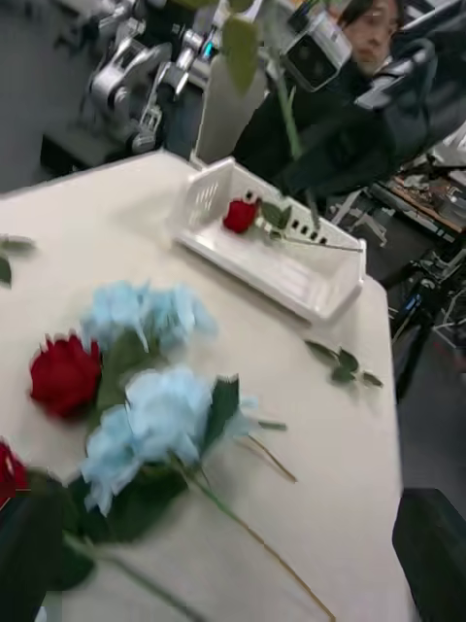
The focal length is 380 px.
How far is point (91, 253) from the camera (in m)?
0.59
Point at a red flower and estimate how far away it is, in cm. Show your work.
Location: (62, 379)
Edge pixels: (51, 414), (77, 336)
Size in pixels = sqrt((77 - 51)**2 + (414 - 336)**2) = 82 px
Actual size ~ 7.8 cm
Depth = focal length * actual size / size in pixels = 380 * 7.8 / 82 = 36.1 cm
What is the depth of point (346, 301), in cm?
67.5
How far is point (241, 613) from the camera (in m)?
0.32
